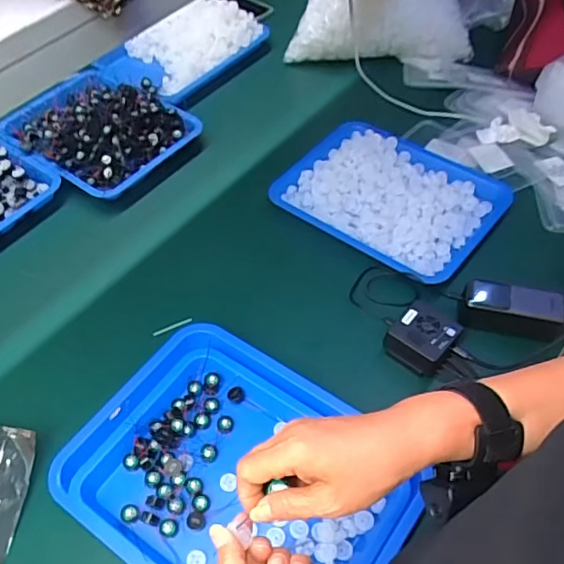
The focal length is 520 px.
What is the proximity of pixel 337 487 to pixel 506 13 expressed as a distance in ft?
3.750

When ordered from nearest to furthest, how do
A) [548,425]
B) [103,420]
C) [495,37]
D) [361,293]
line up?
1. [548,425]
2. [103,420]
3. [361,293]
4. [495,37]

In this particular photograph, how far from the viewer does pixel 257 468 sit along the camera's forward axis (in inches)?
13.40

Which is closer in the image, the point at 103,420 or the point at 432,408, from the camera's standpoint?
the point at 432,408

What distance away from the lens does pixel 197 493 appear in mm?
580

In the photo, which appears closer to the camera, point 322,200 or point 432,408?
point 432,408

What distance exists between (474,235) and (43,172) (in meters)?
0.716

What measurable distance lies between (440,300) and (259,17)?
70.5 centimetres

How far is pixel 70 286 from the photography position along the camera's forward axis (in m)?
0.907

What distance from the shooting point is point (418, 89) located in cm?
102.1

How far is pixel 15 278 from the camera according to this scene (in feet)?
2.836

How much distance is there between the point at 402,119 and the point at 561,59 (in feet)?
0.844

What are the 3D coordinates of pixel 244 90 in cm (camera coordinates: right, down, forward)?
(-7.5, -34.9, 104.8)

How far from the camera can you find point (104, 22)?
0.452 m

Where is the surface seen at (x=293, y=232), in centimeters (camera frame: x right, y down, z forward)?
(1.5, -7.1, 84.5)

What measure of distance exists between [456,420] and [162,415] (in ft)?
1.326

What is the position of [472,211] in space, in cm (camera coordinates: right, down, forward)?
(30.2, -10.4, 88.0)

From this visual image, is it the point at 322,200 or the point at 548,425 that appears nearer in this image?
the point at 548,425

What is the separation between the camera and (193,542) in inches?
21.71

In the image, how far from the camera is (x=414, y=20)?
1.034m

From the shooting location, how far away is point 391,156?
36.50 inches

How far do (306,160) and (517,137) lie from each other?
36.2 cm

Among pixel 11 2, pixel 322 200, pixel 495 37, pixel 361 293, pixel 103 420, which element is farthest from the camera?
pixel 495 37
